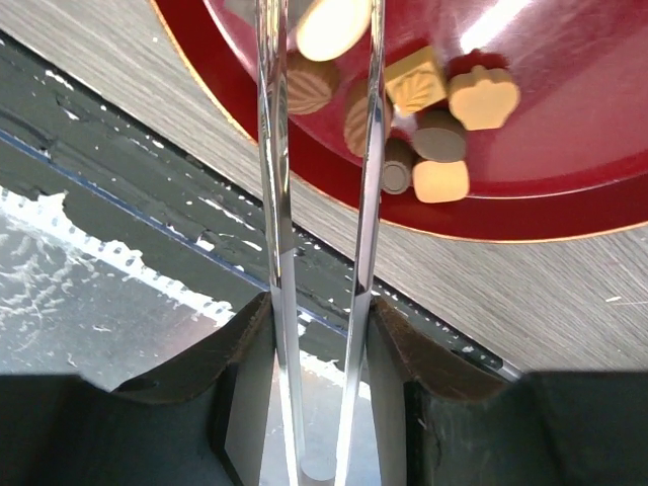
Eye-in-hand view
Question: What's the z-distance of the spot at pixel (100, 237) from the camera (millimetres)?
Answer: Close to 305 millimetres.

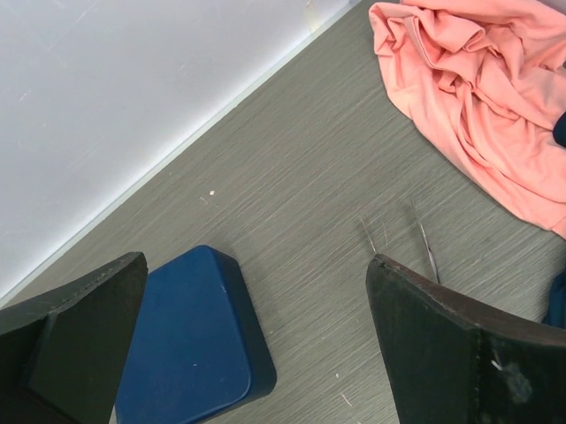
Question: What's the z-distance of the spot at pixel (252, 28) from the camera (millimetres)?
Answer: Close to 554 millimetres.

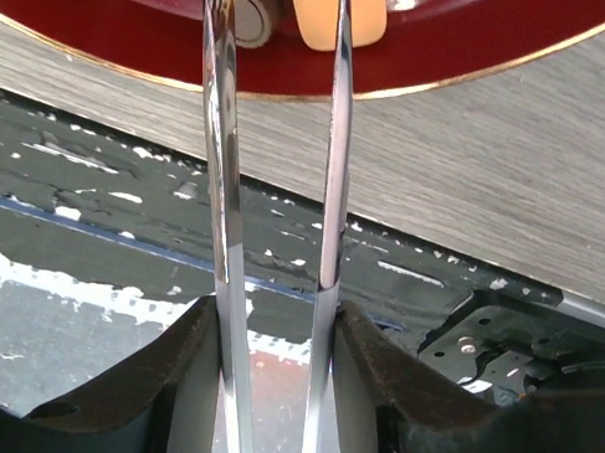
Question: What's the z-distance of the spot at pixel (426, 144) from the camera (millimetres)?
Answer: Close to 214 millimetres.

